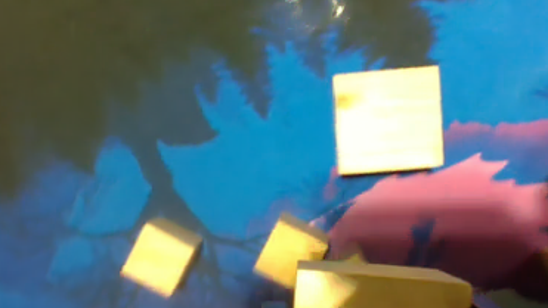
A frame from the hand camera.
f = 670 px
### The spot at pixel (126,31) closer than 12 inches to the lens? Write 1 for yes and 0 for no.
0

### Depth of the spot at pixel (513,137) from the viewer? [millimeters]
I'd say 371 millimeters.

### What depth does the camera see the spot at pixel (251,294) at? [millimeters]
It's about 388 millimeters away.

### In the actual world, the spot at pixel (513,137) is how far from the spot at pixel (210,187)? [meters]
Straight line: 0.171 meters.

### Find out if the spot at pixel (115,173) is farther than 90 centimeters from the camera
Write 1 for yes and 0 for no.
0

